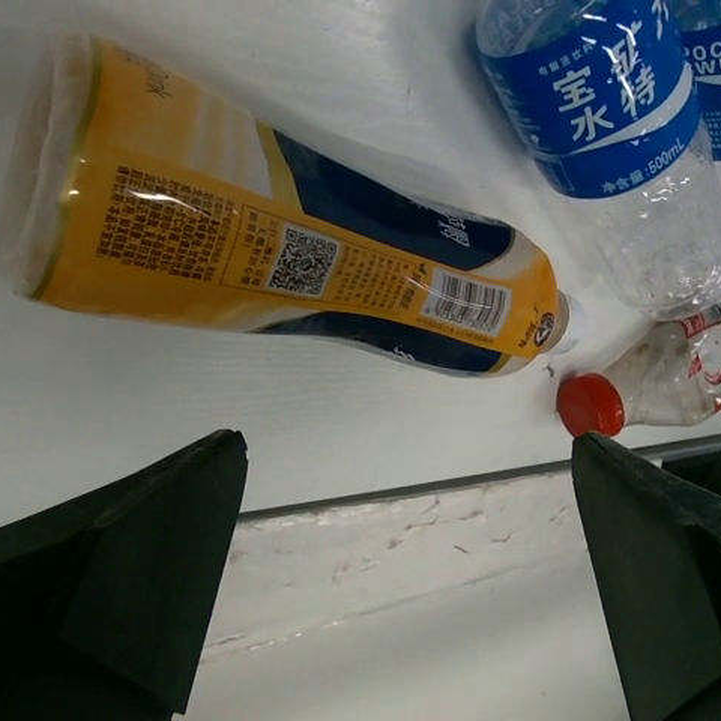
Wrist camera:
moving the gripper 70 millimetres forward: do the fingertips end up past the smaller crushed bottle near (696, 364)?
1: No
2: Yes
1

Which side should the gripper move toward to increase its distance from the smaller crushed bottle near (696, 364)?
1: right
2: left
2

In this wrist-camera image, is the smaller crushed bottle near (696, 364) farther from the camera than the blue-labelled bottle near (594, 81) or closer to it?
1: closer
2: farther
2

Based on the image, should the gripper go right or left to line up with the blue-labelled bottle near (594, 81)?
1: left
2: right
2

